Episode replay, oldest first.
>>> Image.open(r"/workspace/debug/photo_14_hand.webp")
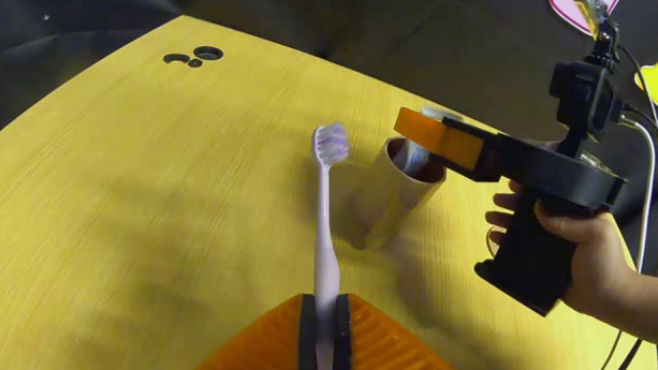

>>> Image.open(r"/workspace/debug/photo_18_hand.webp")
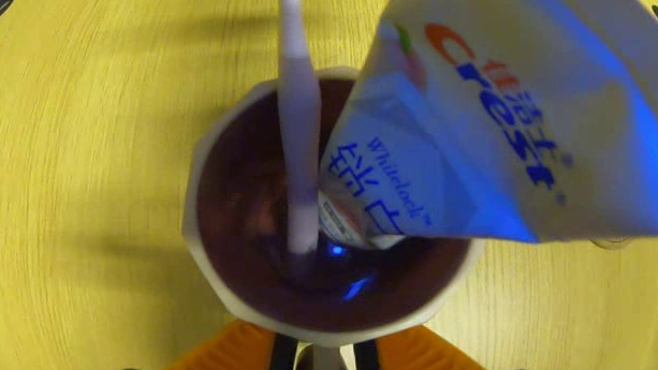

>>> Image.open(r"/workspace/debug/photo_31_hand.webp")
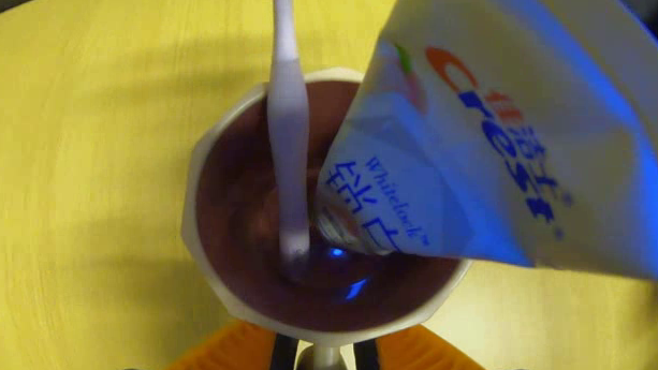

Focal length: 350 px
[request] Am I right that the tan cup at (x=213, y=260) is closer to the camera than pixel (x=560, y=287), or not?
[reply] Yes
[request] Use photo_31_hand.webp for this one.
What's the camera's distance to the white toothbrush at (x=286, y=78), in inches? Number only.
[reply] 3.3
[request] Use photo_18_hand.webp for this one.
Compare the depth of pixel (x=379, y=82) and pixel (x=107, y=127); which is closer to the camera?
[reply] pixel (x=379, y=82)
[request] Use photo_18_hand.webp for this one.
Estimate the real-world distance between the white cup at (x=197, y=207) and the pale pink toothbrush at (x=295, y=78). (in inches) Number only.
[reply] 1.8
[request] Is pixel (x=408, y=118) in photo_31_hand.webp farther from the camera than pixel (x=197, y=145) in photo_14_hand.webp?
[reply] No
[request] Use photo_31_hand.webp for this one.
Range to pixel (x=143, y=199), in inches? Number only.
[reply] 8.7
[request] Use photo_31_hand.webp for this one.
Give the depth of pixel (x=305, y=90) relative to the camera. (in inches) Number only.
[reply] 3.4
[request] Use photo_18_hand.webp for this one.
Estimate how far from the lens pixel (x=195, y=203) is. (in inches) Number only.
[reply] 3.1
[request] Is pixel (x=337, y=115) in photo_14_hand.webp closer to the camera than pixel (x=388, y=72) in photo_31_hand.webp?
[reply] No
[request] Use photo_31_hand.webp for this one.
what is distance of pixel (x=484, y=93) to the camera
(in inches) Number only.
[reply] 1.8
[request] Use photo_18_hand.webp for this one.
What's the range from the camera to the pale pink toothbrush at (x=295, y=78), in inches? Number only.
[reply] 3.3
